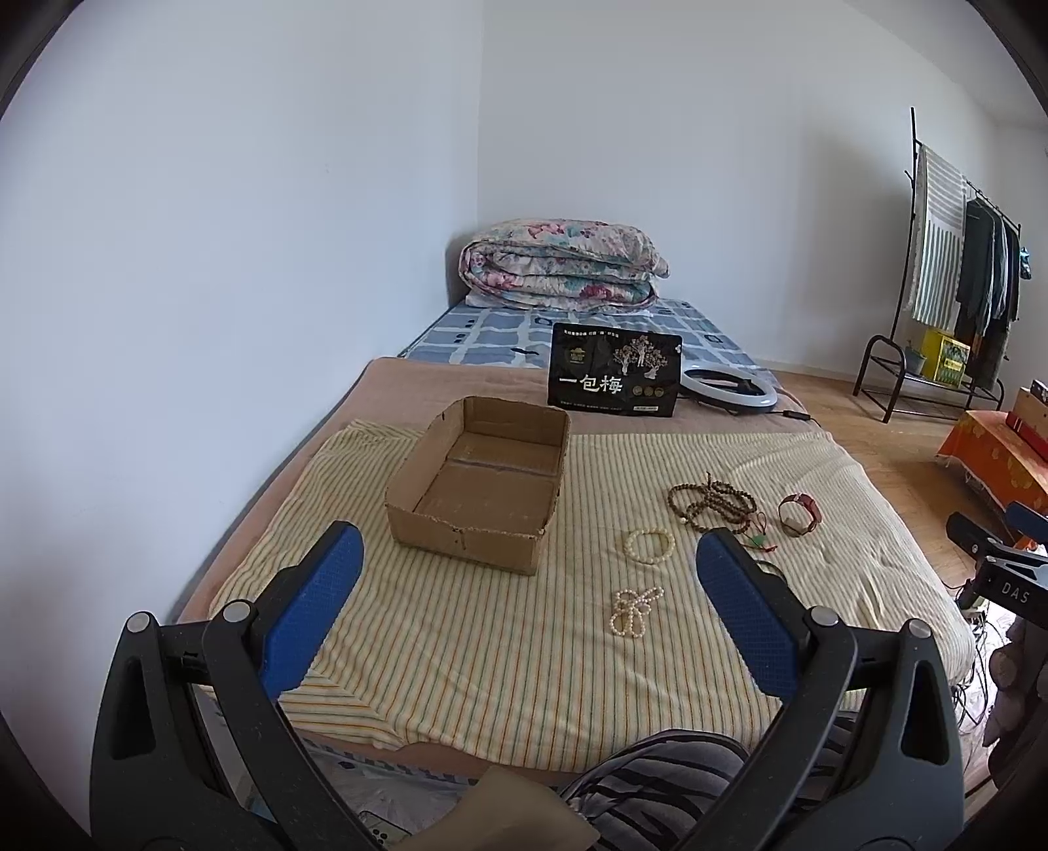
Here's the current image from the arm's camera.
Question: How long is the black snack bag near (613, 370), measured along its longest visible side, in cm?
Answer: Around 23.4 cm long.

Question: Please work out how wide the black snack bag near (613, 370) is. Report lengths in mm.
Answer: Something like 151 mm.

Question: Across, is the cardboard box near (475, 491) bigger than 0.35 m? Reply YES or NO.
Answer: NO

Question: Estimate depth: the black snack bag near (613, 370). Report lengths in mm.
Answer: 695 mm.

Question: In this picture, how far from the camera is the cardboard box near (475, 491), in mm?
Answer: 499 mm from the camera.

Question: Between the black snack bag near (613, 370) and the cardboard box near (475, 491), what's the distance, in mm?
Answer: The distance is about 340 mm.

